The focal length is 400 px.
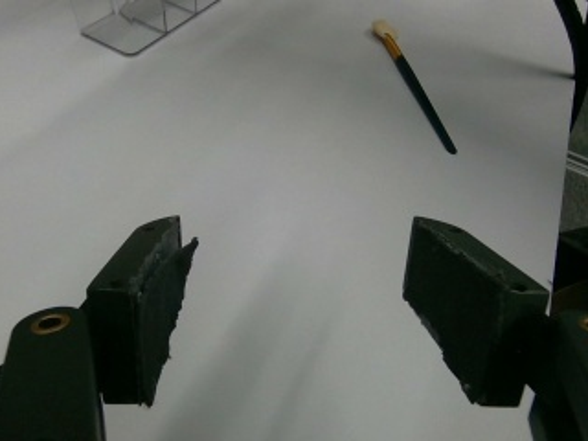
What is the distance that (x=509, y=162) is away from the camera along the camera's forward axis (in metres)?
0.300

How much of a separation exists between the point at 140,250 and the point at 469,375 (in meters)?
0.069

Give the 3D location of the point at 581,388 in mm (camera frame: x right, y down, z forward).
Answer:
(39, 23, 58)

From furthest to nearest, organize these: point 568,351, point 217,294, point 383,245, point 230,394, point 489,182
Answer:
point 489,182
point 383,245
point 217,294
point 230,394
point 568,351

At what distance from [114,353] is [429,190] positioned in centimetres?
24.0

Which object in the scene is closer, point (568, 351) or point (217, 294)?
point (568, 351)

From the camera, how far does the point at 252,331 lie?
19.8 centimetres

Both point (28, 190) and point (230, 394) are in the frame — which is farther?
point (28, 190)

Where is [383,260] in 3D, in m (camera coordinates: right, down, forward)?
(0.051, 0.023, 0.234)

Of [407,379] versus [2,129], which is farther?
[2,129]

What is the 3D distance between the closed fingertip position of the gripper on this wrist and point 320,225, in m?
0.128

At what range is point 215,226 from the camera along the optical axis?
22.9 cm

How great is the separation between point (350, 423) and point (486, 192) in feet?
0.591

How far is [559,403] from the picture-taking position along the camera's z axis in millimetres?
65

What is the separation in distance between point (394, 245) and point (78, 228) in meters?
0.182

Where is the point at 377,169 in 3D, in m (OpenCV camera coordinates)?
(0.056, -0.034, 0.275)

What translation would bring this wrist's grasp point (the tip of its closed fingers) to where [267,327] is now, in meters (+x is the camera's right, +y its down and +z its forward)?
(-0.014, 0.047, 0.086)

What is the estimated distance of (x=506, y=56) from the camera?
38.4 cm

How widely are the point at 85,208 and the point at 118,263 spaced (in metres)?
0.171

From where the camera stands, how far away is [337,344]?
20.2cm

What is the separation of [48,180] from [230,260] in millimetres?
122

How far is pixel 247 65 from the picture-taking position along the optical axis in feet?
1.046

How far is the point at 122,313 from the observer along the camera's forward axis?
2.62 inches

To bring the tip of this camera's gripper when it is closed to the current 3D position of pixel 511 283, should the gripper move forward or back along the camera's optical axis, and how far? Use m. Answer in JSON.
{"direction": "back", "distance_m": 0.041}

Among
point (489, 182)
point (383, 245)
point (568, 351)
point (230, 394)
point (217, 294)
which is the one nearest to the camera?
point (568, 351)

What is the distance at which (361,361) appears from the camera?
19.9 centimetres

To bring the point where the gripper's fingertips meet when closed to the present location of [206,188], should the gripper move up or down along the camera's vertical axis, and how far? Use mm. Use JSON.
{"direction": "up", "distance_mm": 27}
